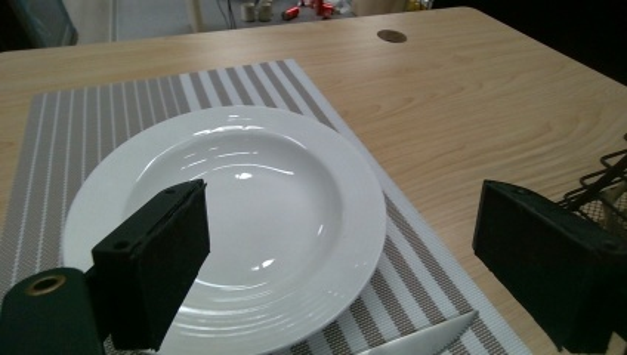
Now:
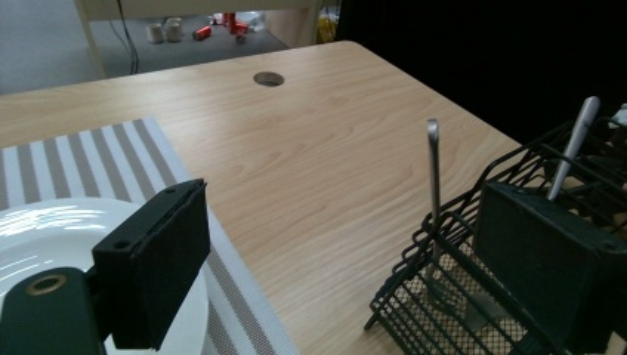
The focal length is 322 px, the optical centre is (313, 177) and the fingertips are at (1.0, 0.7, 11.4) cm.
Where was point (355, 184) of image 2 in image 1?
[492, 131]
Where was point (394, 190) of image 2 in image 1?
[533, 141]
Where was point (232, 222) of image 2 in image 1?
[378, 149]
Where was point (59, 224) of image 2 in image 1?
[238, 127]
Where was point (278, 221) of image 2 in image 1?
[420, 153]
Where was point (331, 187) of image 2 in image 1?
[468, 131]
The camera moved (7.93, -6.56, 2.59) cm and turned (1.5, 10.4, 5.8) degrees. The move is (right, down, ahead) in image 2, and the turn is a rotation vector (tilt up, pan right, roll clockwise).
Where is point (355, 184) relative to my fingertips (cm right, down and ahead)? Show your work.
In image 1: (492, 131)
Lens distortion: small
Corrected for the turn = (492, 131) rotated by (-1.5, -10.4, -5.8) degrees = (417, 129)
Disparity in x = 417 - 355 = 62 px
Pixels from centre = 417 - 313 = 104 px
Depth = (focal length * move right - pixels from centre * move ahead) / disparity = (322 * 7.93 - 104 * 2.59) / 62 = (2553.46 - 269.36) / 62 = 2284.1 / 62 = 36.8 cm
Right of the camera = (x - centre x) * depth / focal length = (355 - 313) * 36.8 / 322 = 4.8 cm
Down from the camera = (y - centre y) * depth / focal length = (184 - 177) * 36.8 / 322 = 0.8 cm
From the fingertips = (right, down, depth) - fingertips = (4.8, 0.8, 36.8) - (1.0, 0.7, 11.4) = (3.8, 0.1, 25.4) cm
Between the fingers? no
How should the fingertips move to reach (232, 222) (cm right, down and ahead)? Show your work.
In image 1: (378, 149)
Lens distortion: small
Corrected for the turn = (378, 149) rotated by (-1.5, -10.4, -5.8) degrees = (316, 155)
Disparity in x = 316 - 232 = 84 px
Pixels from centre = 316 - 313 = 3 px
Depth = (focal length * move right - pixels from centre * move ahead) / disparity = (322 * 7.93 - 3 * 2.59) / 84 = (2553.46 - 7.77) / 84 = 2545.69 / 84 = 30.3 cm
Right of the camera = (x - centre x) * depth / focal length = (232 - 313) * 30.3 / 322 = -7.6 cm
Down from the camera = (y - centre y) * depth / focal length = (222 - 177) * 30.3 / 322 = 4.2 cm
From the fingertips = (right, down, depth) - fingertips = (-7.6, 4.2, 30.3) - (1.0, 0.7, 11.4) = (-8.6, 3.5, 18.9) cm
Between the fingers? no
